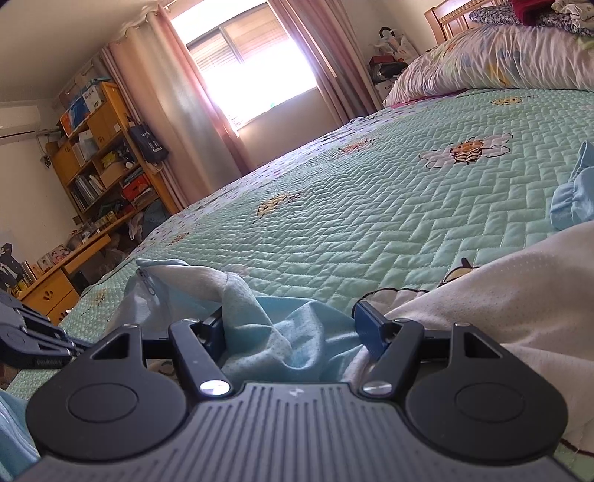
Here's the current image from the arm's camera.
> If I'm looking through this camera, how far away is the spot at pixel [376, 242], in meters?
Around 0.219 m.
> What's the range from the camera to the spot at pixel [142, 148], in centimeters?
Around 199.6 cm.
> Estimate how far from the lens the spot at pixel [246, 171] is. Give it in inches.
Around 92.4 in.
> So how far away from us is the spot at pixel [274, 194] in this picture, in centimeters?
Around 61.3 cm.
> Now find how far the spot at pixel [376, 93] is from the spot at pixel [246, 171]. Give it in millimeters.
Around 1314 mm.
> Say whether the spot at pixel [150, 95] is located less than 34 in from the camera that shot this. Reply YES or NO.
NO.
